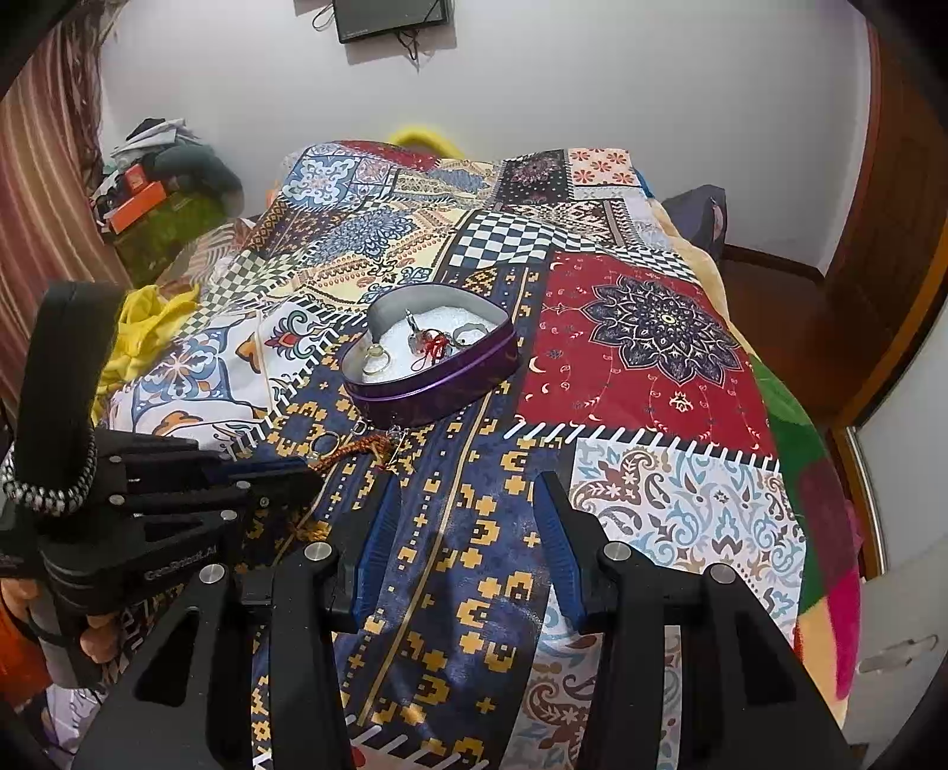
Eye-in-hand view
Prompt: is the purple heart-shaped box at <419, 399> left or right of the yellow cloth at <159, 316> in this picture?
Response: Right.

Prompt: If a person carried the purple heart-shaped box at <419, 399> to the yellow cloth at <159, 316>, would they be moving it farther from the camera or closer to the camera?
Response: Farther.

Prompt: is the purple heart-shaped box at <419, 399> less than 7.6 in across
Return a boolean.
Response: True

